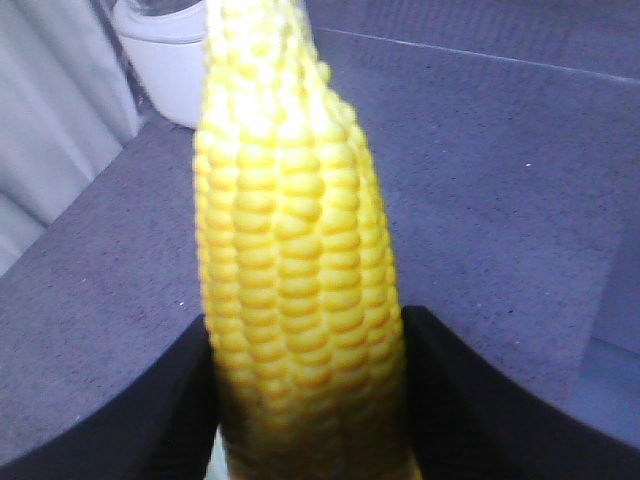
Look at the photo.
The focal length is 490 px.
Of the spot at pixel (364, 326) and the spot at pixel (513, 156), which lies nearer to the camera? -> the spot at pixel (364, 326)
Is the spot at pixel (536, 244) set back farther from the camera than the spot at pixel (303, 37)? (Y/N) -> Y
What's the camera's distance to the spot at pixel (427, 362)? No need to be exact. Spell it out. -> ten centimetres
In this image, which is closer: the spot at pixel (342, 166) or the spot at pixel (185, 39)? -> the spot at pixel (342, 166)
